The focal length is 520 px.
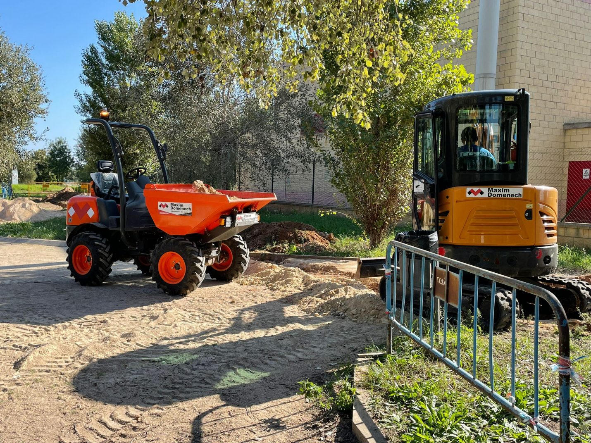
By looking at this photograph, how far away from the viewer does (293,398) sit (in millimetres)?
4180

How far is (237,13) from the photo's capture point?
243 inches

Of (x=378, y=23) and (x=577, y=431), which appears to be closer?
(x=577, y=431)

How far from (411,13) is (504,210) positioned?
629 centimetres

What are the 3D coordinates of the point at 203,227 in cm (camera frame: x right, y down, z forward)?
(-132, 9, 747)

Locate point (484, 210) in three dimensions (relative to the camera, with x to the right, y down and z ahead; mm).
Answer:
(2265, -136, 6219)

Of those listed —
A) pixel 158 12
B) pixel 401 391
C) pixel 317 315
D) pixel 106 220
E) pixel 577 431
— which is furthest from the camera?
pixel 106 220

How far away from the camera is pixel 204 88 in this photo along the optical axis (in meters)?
16.9

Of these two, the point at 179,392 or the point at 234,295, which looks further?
the point at 234,295

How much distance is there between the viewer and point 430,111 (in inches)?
254

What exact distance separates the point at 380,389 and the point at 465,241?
2949mm

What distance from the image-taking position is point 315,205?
64.9ft

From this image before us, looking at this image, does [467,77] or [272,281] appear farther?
[467,77]

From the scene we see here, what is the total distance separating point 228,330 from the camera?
5992 mm

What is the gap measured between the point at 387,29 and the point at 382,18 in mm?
485

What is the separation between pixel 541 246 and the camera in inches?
247

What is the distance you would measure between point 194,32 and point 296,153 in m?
11.9

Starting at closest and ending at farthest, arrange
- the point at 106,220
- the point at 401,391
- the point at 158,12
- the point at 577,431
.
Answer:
the point at 577,431, the point at 401,391, the point at 158,12, the point at 106,220

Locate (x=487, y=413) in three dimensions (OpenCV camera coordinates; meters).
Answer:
(1.26, 1.26, 3.40)

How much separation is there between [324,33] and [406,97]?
4.32 meters

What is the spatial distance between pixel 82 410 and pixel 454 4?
1079 cm

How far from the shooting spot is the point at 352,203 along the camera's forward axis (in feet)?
38.7

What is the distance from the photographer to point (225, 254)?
880cm
